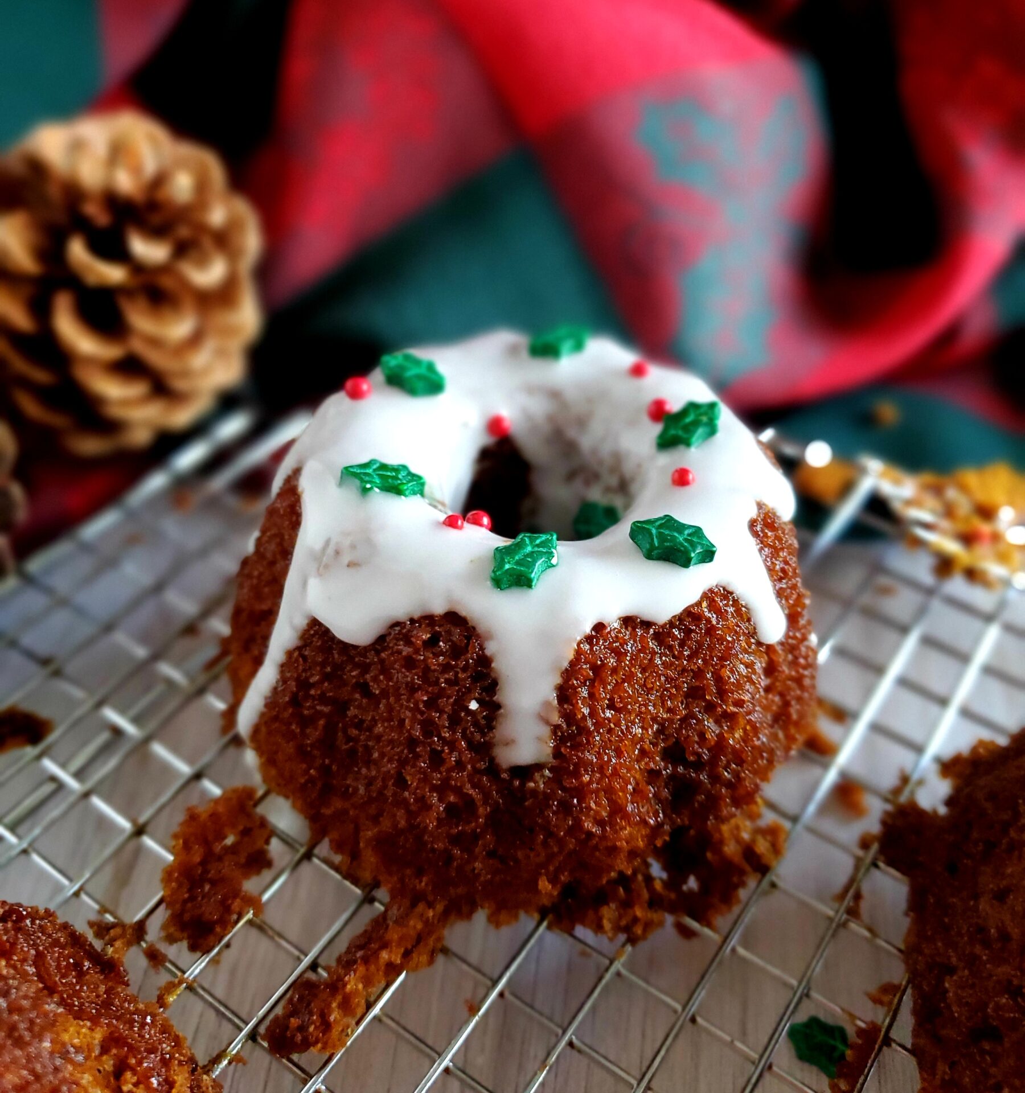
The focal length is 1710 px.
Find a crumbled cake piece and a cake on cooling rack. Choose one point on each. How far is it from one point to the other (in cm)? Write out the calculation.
Crumbled cake piece: pixel (356, 979), depth: about 25.6 cm
Cake on cooling rack: pixel (527, 640), depth: about 25.3 cm
Difference across the image: about 5.7 cm
Depth difference = 25.6 - 25.3 = 0.3 cm
Distance = sqrt(difference across the image^2 + depth difference^2) = sqrt(5.7^2 + 0.3^2) = 5.7 cm
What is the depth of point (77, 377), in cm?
33.5
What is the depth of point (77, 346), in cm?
32.8
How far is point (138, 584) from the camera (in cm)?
34.5
